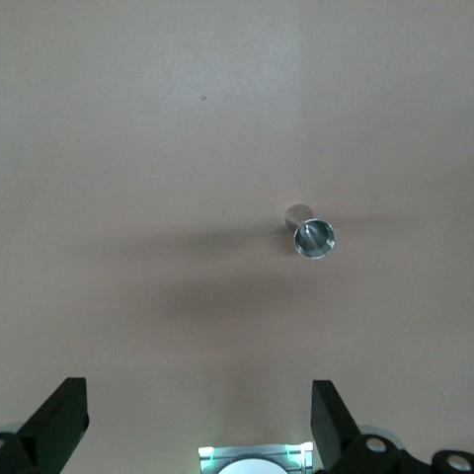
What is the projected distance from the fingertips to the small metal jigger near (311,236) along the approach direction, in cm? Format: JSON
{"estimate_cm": 30.8}
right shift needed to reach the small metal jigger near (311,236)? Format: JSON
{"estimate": true}
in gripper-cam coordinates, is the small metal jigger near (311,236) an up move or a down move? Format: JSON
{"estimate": "up"}
